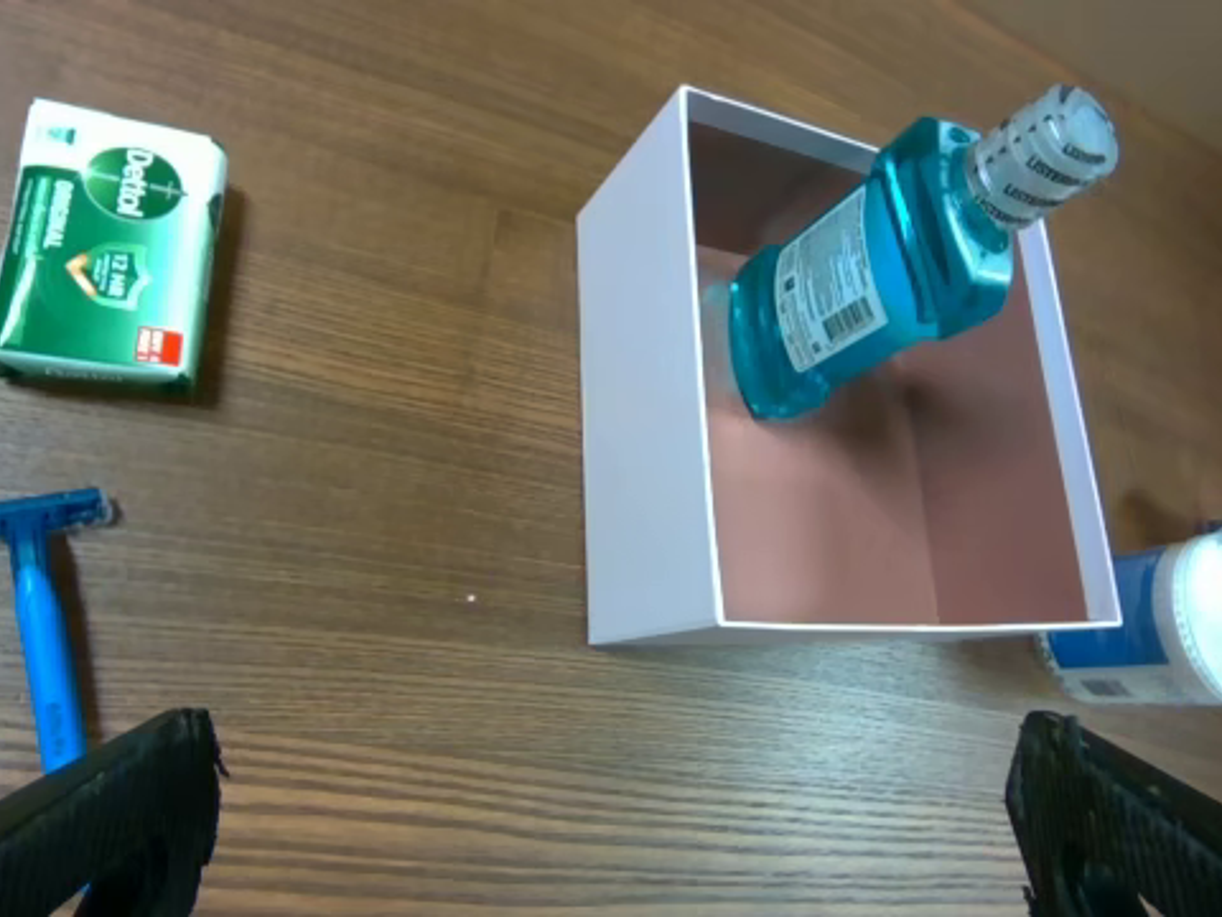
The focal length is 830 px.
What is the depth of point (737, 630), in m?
0.25
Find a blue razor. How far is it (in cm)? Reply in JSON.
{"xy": [19, 523], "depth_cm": 23.7}
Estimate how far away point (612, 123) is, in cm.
39.5
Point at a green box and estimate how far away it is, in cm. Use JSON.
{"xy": [98, 304], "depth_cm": 24.9}
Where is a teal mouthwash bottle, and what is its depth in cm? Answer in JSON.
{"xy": [889, 276], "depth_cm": 29.6}
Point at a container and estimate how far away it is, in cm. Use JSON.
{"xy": [1202, 640], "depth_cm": 36.4}
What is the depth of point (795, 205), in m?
0.36
